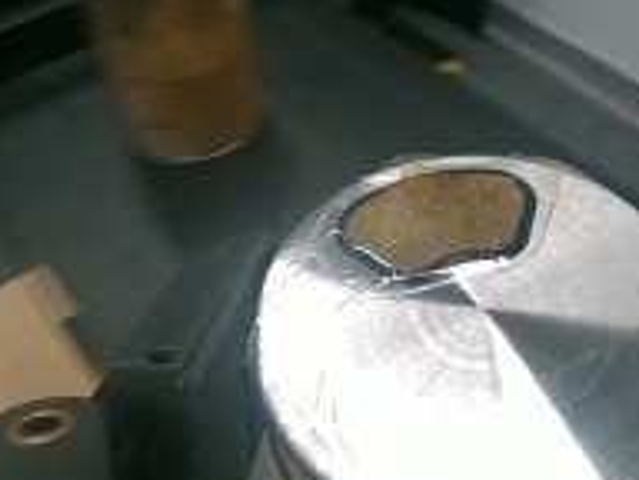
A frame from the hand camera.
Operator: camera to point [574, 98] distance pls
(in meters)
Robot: Point [574, 98] sits about 1.825 meters away.
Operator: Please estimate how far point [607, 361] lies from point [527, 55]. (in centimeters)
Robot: My estimate is 203.3 centimeters.
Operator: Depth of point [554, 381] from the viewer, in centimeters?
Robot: Somewhere near 7.6 centimeters.
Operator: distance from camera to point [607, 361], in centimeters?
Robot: It's roughly 7.7 centimeters from the lens.
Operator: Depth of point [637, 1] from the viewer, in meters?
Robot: About 1.660 meters.
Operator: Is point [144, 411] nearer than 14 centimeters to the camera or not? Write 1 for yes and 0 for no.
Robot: 1
